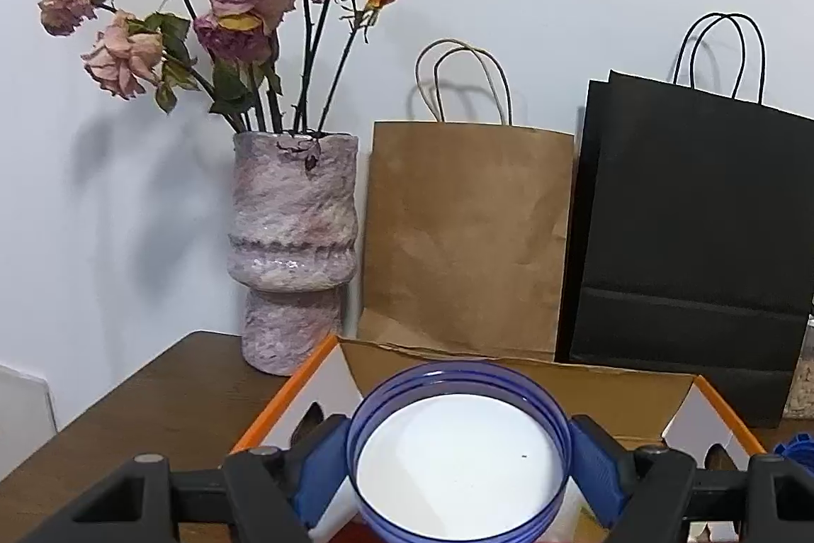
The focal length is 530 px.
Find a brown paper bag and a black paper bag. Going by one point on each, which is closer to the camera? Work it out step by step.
Brown paper bag: at (465, 205), depth: about 50.9 cm
Black paper bag: at (694, 256), depth: about 46.1 cm
Depths: 46.1 < 50.9
Closer to the camera: black paper bag
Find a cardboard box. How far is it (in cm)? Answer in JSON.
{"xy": [639, 406], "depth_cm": 44.8}
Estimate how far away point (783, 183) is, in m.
0.437
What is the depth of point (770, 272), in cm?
45.7
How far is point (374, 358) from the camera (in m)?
0.452
